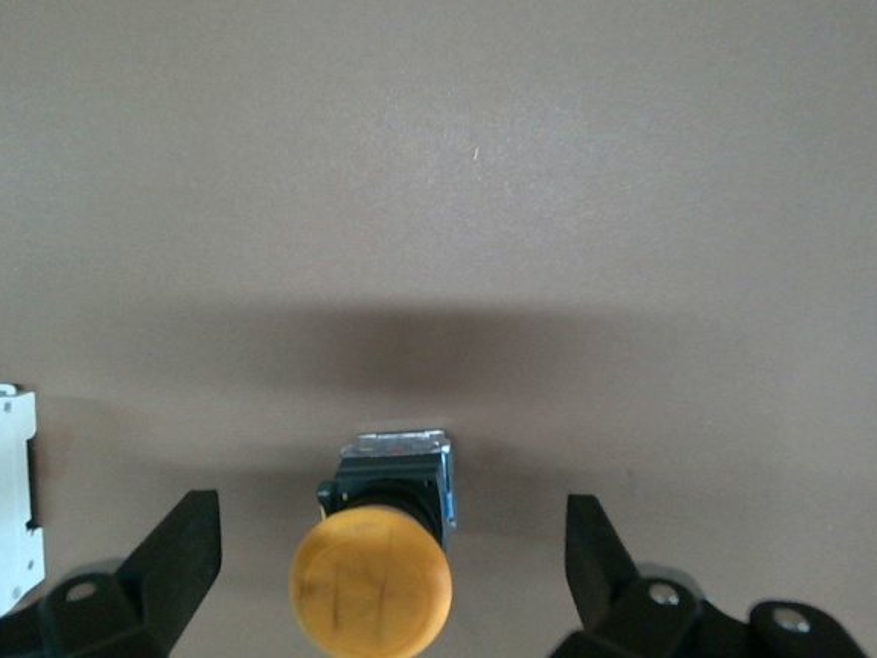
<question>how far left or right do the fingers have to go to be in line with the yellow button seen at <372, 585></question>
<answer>5 millimeters left</answer>
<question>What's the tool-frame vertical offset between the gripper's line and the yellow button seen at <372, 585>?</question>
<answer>5 millimeters down</answer>
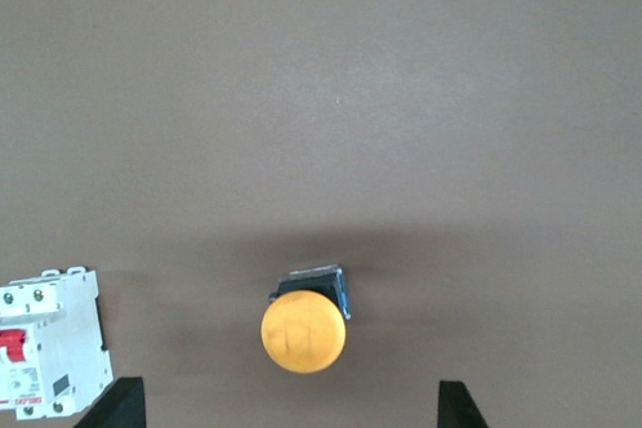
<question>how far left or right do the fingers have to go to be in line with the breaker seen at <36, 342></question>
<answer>138 millimeters left</answer>
